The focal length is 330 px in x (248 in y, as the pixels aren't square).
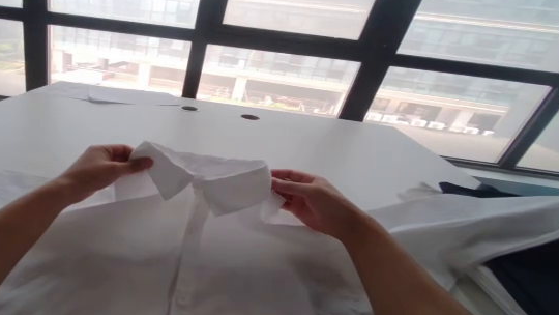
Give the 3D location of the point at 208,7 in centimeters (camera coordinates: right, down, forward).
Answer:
(-29.0, -86.3, 131.0)

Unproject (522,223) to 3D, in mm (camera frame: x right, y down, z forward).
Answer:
(296, 102, 550)

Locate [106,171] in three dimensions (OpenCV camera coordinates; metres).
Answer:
(-0.197, 0.025, 0.357)

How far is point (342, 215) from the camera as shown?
0.424 meters

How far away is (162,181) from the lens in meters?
0.405

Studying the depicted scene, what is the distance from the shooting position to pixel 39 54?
1372mm

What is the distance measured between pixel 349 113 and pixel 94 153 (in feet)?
4.809

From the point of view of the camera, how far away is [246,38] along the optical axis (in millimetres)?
1461

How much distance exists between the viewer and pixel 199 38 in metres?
1.400

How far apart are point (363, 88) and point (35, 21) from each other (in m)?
1.632

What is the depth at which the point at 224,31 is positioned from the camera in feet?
4.627

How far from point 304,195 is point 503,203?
328 mm

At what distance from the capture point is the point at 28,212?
0.922ft

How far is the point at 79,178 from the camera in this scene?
331 mm

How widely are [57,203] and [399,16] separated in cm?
167.1

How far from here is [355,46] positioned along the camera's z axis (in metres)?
1.582
